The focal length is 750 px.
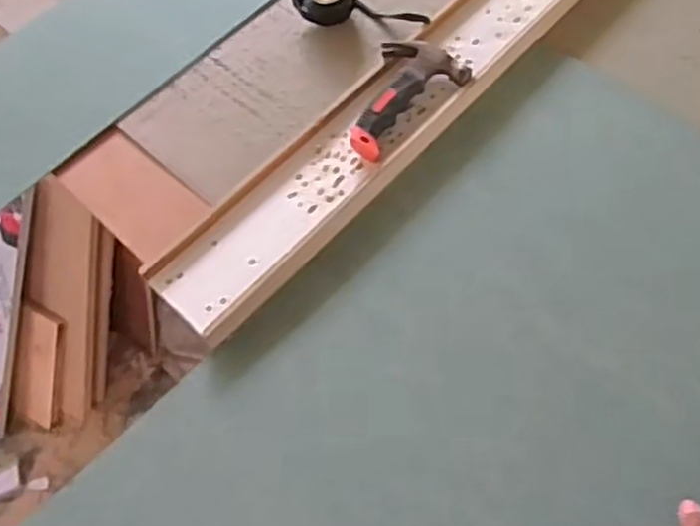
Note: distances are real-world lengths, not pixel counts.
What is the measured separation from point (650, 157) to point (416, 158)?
0.796ft

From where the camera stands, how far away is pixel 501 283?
71.6 cm

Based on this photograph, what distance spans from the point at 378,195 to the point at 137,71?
17.24 inches

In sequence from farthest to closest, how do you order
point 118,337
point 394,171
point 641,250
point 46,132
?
point 118,337 > point 46,132 > point 394,171 > point 641,250

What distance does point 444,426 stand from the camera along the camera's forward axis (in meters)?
0.67

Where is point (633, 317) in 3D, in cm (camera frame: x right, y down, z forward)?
(26.6, 4.9, 68.6)

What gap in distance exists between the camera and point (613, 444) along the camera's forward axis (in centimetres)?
65.1

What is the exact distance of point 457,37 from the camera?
870 millimetres

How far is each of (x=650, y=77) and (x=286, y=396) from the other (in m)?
0.52

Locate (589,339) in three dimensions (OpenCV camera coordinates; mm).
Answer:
(224, 68, 689)

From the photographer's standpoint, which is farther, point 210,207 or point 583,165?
point 210,207

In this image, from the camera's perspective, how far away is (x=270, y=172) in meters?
0.82

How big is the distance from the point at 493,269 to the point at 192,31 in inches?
23.07

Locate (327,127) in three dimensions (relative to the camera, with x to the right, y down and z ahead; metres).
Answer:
(-0.022, -0.153, 0.835)

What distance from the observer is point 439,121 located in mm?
812

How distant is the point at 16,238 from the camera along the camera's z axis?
1473 millimetres

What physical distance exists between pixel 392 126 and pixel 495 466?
0.37 metres

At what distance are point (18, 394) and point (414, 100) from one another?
114.4 cm

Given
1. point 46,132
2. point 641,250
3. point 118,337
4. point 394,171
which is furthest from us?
point 118,337

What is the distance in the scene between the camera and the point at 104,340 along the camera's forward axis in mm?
1561

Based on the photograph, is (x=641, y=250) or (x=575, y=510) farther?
(x=641, y=250)

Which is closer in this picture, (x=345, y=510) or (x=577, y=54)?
(x=345, y=510)

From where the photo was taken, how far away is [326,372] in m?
0.71
